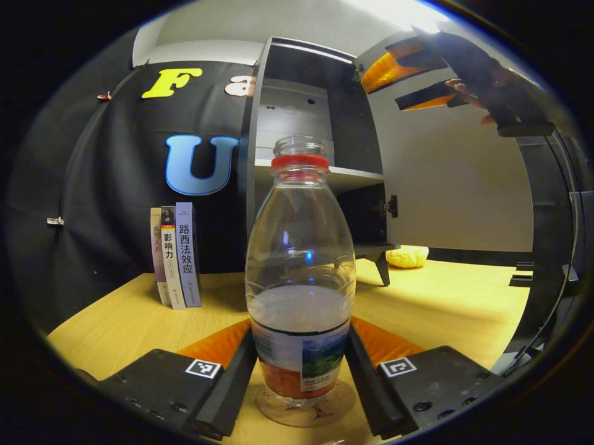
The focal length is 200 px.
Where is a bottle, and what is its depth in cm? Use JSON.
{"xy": [301, 252], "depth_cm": 9.2}
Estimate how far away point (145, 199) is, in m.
0.59
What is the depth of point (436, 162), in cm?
32.3
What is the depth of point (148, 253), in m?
0.60
